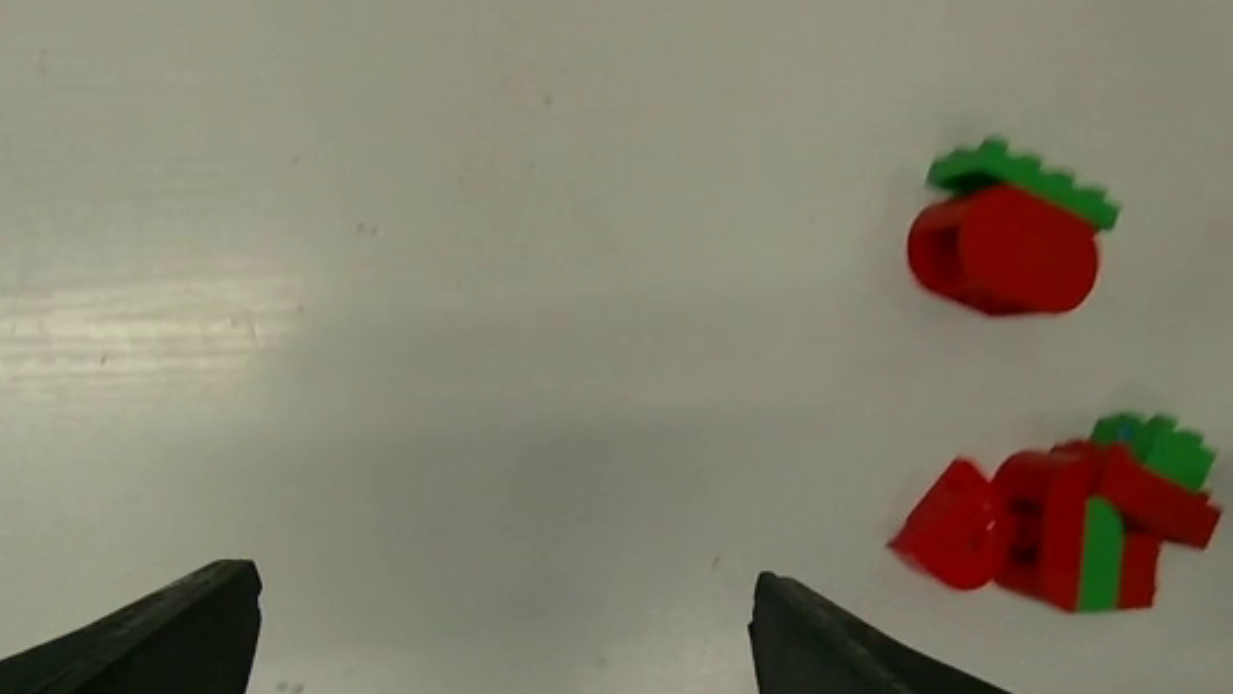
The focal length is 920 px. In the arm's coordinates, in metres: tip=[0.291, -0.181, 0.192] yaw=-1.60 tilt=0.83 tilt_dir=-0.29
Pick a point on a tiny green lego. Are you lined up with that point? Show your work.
Tiny green lego: pixel (971, 165)
Where the gripper would land if it went straight down: (383, 491)
Offset right in the image ≈ 0.208 m
Offset up in the image ≈ 0.118 m
Image right, in the arm's axes = (cos(yaw), sin(yaw)) = (cos(-1.60), sin(-1.60)) = (-0.029, -1.000)
Image up, in the arm's axes = (-sin(yaw), cos(yaw)) = (1.000, -0.029)
Move = offset right × image right + offset up × image up = 0.208 × (-0.029, -1.000) + 0.118 × (1.000, -0.029) = (0.112, -0.211) m
Goal = tip + move = (0.291, -0.181) + (0.112, -0.211) = (0.403, -0.392) m
Length of the move = √(0.112² + (-0.211)²) = 0.239 m
Lined up (within 0.02 m)? 0.239 ≥ 0.02, so no
